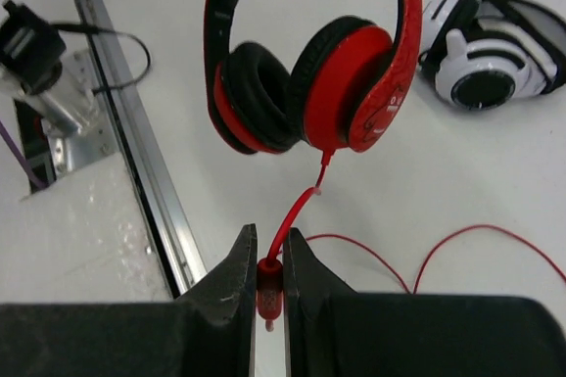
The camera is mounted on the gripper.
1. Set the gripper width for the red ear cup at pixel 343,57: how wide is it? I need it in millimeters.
43 millimeters.
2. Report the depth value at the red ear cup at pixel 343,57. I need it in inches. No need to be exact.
8 inches.
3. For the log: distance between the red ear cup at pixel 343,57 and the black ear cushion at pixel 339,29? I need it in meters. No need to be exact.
0.02 meters.
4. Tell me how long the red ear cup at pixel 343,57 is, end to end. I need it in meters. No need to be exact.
0.08 meters.
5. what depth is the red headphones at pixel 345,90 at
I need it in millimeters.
220 millimeters.
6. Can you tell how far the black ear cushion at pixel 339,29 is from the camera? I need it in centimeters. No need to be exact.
22 centimeters.
